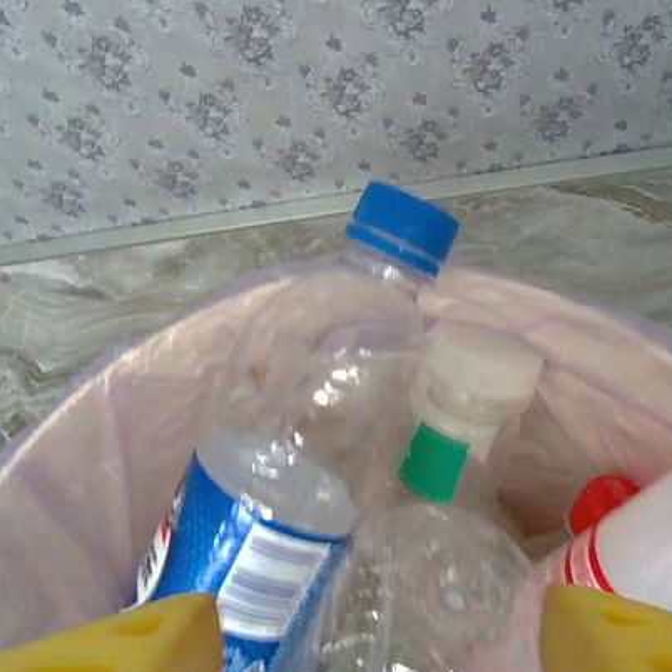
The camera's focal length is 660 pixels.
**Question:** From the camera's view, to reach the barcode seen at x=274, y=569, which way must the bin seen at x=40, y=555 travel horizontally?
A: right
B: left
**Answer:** A: right

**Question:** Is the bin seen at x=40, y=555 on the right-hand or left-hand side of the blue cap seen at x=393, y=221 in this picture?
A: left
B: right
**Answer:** A: left

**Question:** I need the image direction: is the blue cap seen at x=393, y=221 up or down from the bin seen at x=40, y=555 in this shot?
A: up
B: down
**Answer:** A: up

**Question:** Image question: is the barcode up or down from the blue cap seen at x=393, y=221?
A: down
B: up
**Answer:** A: down

